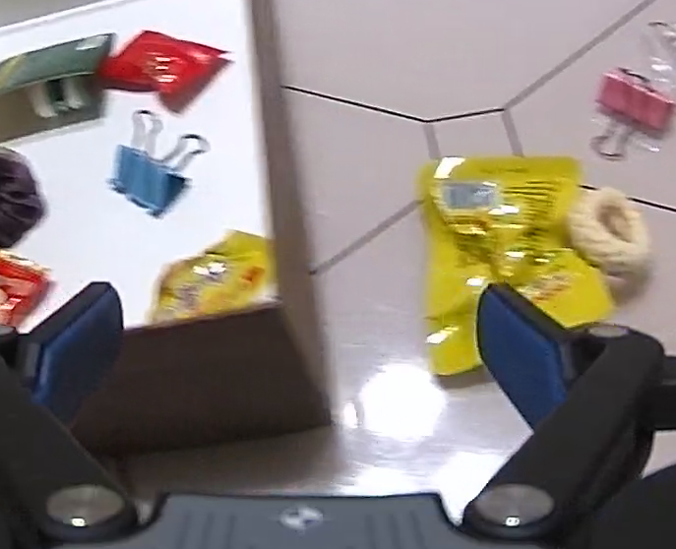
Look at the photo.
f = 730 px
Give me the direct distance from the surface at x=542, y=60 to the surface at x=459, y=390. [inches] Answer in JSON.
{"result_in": 8.2}
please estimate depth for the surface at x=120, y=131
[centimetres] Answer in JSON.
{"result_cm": 41.9}
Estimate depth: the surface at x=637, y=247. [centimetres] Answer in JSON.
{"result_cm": 31.0}
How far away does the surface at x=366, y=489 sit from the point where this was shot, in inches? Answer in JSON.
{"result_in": 12.0}
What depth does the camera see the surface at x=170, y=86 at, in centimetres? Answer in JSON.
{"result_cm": 41.3}
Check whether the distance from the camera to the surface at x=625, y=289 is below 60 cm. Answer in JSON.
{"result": true}
